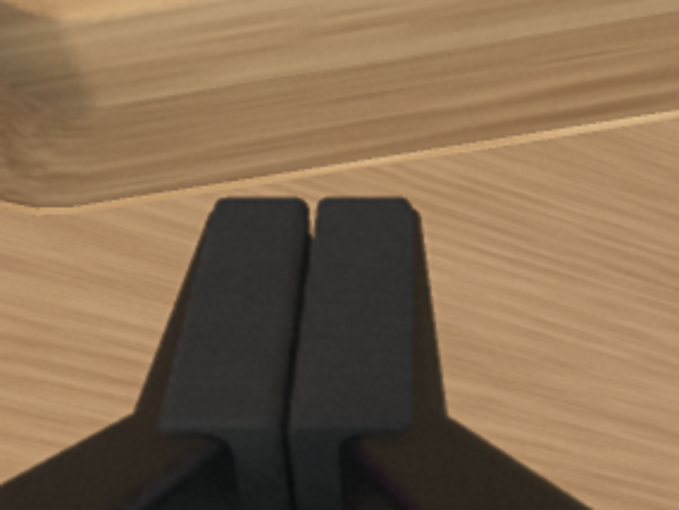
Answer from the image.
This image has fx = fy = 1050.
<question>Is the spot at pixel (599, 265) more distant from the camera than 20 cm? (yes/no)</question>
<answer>yes</answer>
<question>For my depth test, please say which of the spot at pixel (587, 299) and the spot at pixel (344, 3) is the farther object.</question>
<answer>spot at pixel (587, 299)</answer>
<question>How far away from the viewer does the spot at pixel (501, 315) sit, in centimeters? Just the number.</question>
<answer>40.2</answer>
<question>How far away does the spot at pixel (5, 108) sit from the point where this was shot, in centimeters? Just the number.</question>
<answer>32.2</answer>
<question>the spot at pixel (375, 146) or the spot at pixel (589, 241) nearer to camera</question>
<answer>spot at pixel (375, 146)</answer>
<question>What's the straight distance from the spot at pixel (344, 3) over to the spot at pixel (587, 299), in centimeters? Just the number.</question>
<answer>15.7</answer>
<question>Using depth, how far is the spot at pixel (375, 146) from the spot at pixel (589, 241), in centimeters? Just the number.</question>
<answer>12.1</answer>
